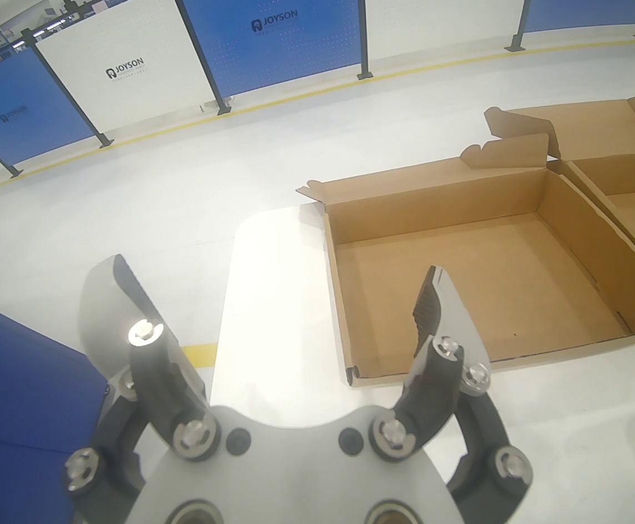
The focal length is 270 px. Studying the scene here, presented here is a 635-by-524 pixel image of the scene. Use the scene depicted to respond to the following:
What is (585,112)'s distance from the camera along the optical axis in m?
0.494

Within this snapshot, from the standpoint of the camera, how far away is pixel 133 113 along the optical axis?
2.872m

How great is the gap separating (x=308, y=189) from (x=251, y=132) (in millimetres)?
2389

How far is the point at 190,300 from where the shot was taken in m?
1.345

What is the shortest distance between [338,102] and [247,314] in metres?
2.641

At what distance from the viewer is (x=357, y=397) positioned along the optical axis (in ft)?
0.955

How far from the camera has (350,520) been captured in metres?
0.048

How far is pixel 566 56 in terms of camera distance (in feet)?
7.803

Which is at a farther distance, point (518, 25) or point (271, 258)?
point (518, 25)

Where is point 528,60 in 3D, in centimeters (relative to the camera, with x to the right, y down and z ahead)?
(201.1, -190.0, 240.5)

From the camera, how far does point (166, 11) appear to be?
216.7 cm

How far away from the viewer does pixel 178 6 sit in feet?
7.037

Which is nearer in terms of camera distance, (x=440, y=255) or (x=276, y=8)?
(x=440, y=255)

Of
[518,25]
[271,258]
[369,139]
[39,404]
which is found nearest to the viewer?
[271,258]

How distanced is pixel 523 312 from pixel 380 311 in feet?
0.528

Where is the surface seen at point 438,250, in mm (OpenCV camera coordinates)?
(171, -17, 385)

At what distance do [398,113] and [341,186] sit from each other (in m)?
2.111

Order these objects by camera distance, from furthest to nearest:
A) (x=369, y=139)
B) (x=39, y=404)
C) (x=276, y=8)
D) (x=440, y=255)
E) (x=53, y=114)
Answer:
(x=53, y=114), (x=276, y=8), (x=369, y=139), (x=39, y=404), (x=440, y=255)

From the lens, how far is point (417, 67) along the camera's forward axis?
266.5 cm

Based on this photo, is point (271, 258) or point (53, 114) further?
point (53, 114)

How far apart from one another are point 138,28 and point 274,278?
3.341 metres

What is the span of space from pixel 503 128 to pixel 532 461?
1.734ft

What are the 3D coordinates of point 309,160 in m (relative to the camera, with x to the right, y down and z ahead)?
(-0.061, -0.746, 1.941)
